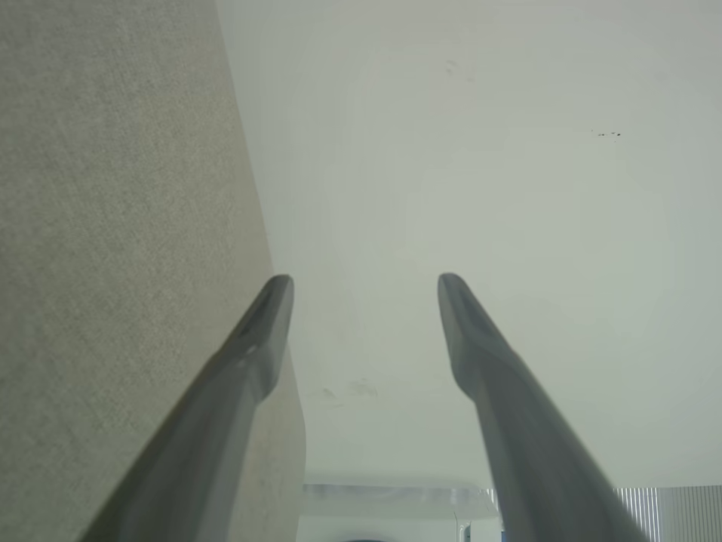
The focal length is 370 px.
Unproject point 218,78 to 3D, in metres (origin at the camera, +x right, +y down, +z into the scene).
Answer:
(-0.121, -0.163, 0.309)

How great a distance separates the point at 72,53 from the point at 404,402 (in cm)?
95.3

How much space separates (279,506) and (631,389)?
0.929 metres

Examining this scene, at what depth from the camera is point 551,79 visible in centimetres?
51.1

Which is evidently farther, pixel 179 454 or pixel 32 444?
pixel 32 444

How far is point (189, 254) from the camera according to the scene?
256mm

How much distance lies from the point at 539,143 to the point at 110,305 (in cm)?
60.1

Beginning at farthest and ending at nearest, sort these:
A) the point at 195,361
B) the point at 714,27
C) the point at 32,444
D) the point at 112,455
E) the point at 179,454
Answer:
the point at 714,27, the point at 195,361, the point at 112,455, the point at 32,444, the point at 179,454

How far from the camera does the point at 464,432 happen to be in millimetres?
1053

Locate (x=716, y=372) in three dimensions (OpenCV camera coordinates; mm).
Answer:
(910, 263, 878)

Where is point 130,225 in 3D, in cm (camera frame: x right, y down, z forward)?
(-12.3, -2.4, 19.7)

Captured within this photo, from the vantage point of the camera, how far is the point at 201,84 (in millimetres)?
275

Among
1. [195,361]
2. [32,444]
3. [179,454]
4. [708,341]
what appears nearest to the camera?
[179,454]

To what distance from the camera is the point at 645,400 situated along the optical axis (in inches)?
37.61

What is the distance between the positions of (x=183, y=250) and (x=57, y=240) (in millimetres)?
94

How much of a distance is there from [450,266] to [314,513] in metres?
0.970

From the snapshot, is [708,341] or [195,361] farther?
[708,341]

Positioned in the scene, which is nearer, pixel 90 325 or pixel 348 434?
pixel 90 325

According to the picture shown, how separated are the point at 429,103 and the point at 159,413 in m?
0.507

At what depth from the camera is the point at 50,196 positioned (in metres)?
0.151

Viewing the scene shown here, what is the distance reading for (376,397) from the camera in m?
0.957

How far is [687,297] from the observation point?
2.444ft

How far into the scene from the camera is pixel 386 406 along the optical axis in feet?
3.217
